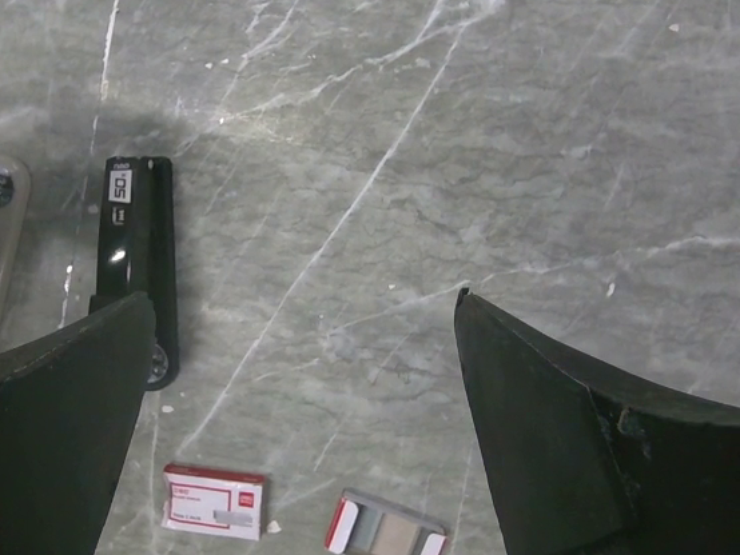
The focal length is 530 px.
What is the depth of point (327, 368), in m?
0.336
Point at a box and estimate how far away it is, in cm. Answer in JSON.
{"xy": [213, 502], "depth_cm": 34.1}
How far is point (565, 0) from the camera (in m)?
0.300
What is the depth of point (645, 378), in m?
0.312
